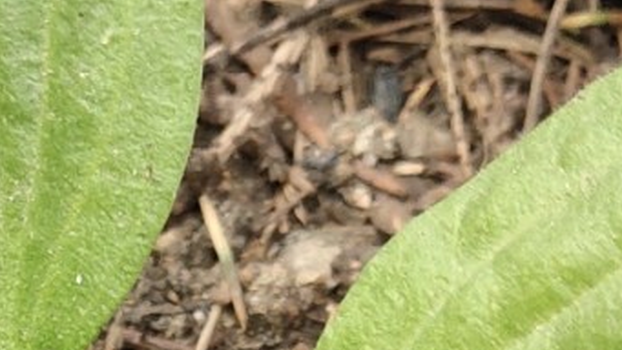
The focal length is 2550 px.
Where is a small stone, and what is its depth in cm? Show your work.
Pixel: (316, 257)
Endpoints: (250, 279), (376, 237)
Apparent size = sqrt((376 - 250)^2 + (279 - 237)^2) = 133 px
Real size ≈ 1.8 cm
Distance = focal length * real size / apparent size = 2550 * 1.8 / 133 = 34.5 cm
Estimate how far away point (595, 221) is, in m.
0.261
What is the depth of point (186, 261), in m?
0.344
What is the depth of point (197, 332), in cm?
34.0
